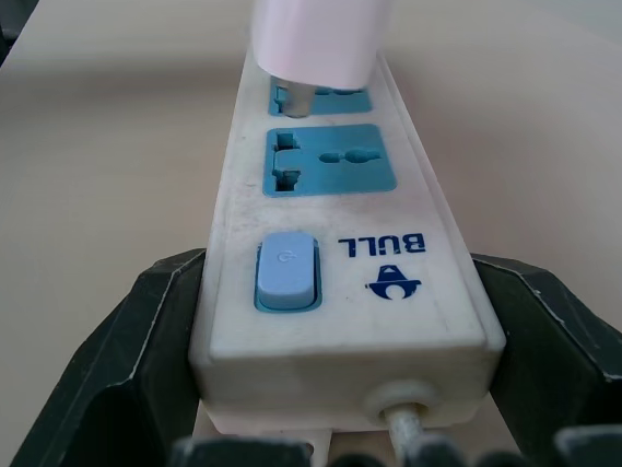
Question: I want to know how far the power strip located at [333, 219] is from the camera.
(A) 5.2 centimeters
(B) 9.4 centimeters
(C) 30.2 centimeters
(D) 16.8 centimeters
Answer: (B)

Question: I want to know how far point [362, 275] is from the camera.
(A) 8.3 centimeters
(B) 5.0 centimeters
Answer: (A)

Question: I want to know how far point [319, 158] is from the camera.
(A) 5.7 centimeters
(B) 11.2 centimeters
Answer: (B)

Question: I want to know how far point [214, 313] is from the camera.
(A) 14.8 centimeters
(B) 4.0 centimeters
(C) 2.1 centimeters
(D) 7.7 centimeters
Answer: (D)

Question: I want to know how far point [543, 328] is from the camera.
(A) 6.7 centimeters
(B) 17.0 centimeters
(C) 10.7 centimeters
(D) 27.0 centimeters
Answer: (A)

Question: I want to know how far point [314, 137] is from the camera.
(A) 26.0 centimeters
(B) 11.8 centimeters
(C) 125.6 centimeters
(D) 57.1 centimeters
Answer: (B)

